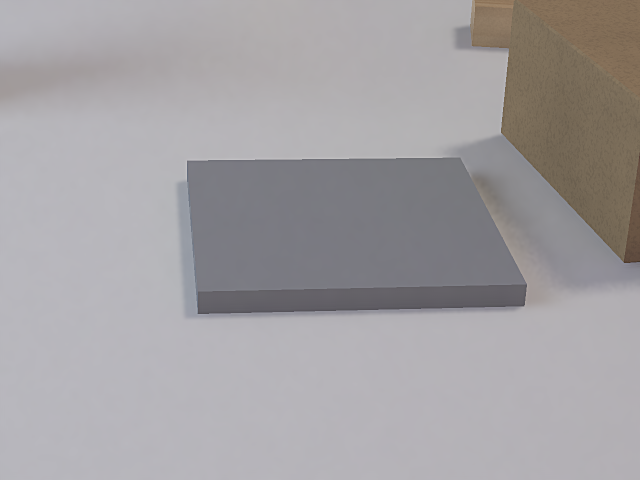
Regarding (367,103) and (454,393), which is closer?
(454,393)

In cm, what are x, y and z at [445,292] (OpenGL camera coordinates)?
(3.8, -1.6, -43.2)

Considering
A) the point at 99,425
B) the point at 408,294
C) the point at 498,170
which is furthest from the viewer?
the point at 498,170

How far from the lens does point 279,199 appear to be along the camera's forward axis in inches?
19.07

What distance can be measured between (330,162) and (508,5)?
0.619 ft

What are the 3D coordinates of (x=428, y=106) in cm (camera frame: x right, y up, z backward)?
(4.5, 5.6, -59.3)

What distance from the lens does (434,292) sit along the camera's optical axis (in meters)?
0.432

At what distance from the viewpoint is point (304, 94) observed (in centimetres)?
60.1

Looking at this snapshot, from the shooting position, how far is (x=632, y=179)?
455mm

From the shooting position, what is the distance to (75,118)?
56.6 centimetres

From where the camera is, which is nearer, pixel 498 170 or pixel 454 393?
pixel 454 393

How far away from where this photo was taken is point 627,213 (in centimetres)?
46.1

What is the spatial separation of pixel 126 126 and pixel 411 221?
144mm

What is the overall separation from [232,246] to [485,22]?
259 millimetres

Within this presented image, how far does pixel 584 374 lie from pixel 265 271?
0.334ft

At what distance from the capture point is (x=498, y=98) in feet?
1.986

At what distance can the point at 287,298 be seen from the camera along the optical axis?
42.7 centimetres
